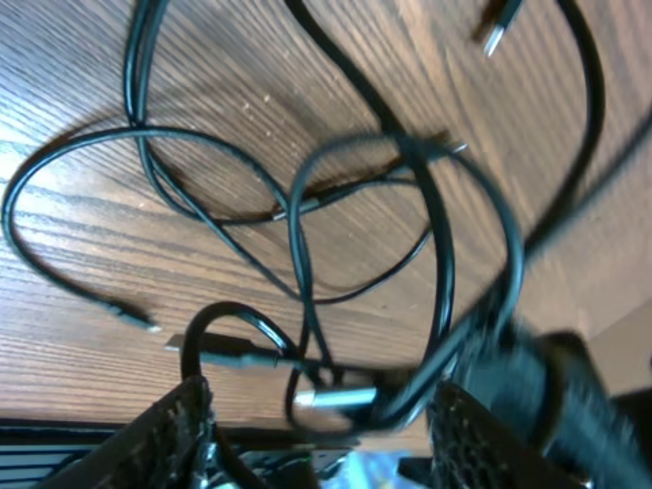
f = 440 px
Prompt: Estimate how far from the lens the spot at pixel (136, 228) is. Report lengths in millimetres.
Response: 235

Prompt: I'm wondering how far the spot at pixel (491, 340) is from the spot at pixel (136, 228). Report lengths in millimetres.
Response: 190

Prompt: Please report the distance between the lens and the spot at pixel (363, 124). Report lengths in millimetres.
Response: 248

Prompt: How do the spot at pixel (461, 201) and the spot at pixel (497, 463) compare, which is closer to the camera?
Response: spot at pixel (497, 463)

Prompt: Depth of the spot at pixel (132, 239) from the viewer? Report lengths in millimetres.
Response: 240

